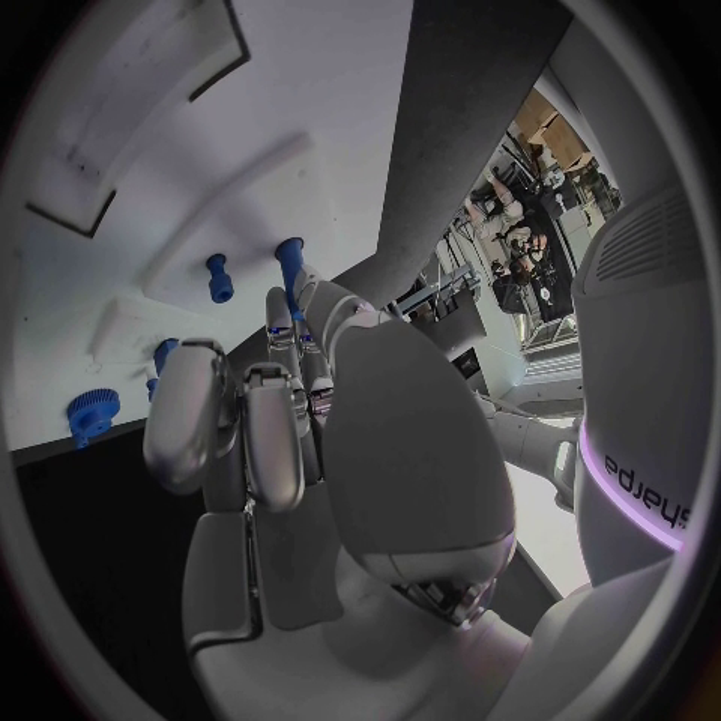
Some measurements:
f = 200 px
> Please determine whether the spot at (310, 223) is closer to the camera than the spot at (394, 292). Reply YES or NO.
YES
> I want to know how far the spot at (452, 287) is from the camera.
137.2 centimeters
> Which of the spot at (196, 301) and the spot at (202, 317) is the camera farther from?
the spot at (202, 317)
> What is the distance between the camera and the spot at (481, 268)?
249.3 centimeters
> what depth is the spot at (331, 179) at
10.5 centimeters
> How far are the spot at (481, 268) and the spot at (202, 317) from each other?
324.0 centimeters
